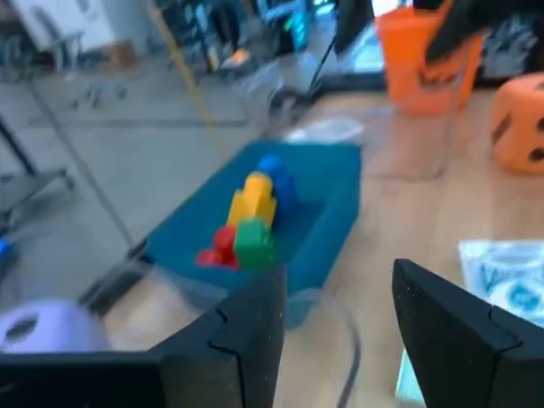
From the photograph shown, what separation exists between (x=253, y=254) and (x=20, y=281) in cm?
207.8

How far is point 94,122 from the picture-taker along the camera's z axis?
404.4cm

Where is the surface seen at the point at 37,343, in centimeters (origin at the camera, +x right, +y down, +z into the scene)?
(-12.3, 7.4, 20.2)

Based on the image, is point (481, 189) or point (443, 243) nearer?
point (443, 243)

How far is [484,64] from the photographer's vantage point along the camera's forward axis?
589 millimetres

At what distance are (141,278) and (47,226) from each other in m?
2.335

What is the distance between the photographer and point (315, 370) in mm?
240

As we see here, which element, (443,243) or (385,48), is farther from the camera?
(385,48)

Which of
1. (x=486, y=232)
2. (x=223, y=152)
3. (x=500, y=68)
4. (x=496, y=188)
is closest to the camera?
(x=486, y=232)

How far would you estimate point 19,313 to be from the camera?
22.8 centimetres

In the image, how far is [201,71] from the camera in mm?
4607

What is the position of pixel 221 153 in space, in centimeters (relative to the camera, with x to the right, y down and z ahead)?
(-35.3, -35.9, 266.4)

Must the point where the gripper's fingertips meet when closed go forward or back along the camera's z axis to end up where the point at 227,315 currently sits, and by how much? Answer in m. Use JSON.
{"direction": "back", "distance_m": 0.036}

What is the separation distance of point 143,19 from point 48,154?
2.911m

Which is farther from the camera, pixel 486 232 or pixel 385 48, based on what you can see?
pixel 385 48

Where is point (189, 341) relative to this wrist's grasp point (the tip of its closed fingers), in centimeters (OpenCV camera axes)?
(-3.3, 0.3, -4.6)

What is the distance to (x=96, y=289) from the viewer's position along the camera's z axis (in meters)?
0.343

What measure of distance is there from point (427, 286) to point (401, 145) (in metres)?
0.414

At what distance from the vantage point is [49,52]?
15.195 ft

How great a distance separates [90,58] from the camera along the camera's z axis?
16.219ft

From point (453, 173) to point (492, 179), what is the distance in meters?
0.039

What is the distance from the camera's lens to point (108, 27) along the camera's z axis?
197.01 inches

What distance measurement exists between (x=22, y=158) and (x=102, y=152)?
23.08 inches

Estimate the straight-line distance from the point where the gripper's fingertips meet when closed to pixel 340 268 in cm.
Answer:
21.0

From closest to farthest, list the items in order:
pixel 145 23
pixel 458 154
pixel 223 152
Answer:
pixel 458 154 → pixel 223 152 → pixel 145 23

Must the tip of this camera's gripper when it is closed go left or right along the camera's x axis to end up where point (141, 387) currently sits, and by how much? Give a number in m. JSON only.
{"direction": "left", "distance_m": 0.032}

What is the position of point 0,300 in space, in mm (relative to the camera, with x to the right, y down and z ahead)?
(-1266, 455, 1812)
